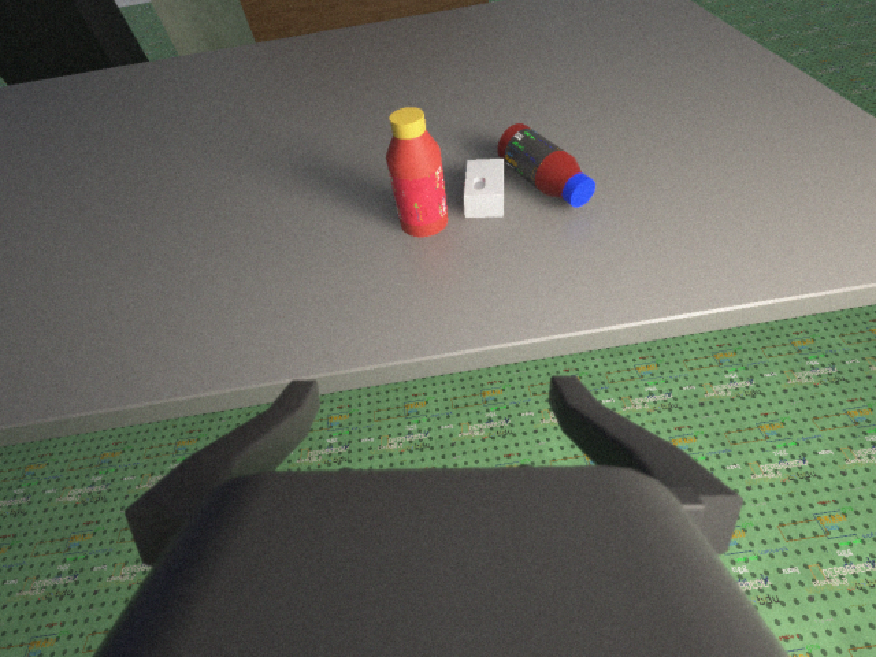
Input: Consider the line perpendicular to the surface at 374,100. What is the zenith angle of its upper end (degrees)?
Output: 0°.
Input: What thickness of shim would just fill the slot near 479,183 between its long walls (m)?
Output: 0.012 meters.
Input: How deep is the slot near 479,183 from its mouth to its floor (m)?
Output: 0.005 meters.
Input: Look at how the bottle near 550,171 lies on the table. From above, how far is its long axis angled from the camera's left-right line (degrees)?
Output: 62°.
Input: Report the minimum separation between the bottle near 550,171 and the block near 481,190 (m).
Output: 0.008 meters.
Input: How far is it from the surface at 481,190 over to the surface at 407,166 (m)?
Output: 0.090 meters.
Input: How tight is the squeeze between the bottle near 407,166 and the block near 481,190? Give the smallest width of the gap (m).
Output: 0.018 meters.
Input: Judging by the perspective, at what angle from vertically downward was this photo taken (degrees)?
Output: 39°.
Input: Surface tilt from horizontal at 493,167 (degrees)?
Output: 0°.
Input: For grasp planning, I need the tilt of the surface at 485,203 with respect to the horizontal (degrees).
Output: 89°.
